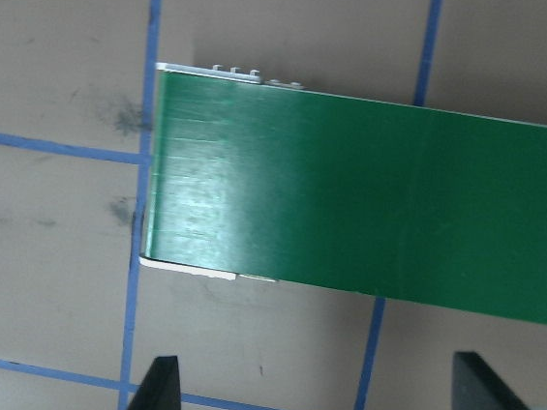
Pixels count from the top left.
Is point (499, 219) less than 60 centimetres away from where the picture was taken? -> Yes.
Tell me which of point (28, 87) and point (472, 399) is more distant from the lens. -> point (28, 87)
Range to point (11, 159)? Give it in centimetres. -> 43.4
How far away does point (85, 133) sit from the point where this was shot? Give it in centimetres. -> 42.4
